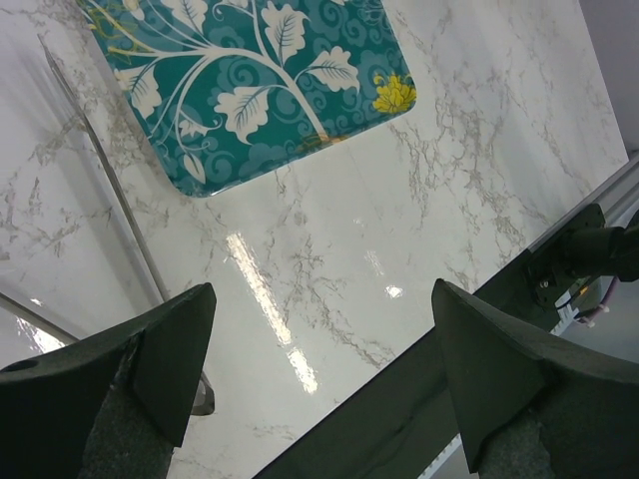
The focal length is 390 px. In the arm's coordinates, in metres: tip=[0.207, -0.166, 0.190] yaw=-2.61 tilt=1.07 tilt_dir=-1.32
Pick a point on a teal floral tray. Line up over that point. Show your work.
Teal floral tray: pixel (238, 87)
Spot straight below the gripper: (218, 288)
Error right in the image ≈ 0.009 m
Error up in the image ≈ 0.167 m
Image right, in the arm's axes = (cos(yaw), sin(yaw)) = (cos(-2.61), sin(-2.61)) = (-0.862, -0.507)
Image up, in the arm's axes = (-sin(yaw), cos(yaw)) = (0.507, -0.862)
Move = error right · image right + error up · image up = 0.009 · (-0.862, -0.507) + 0.167 · (0.507, -0.862) = (0.077, -0.149) m
New position = tip + move = (0.207, -0.166) + (0.077, -0.149) = (0.284, -0.315) m
Distance to move = √(0.077² + (-0.149)²) = 0.168 m
Lined up already (within 0.02 m)? 0.168 ≥ 0.02, so no
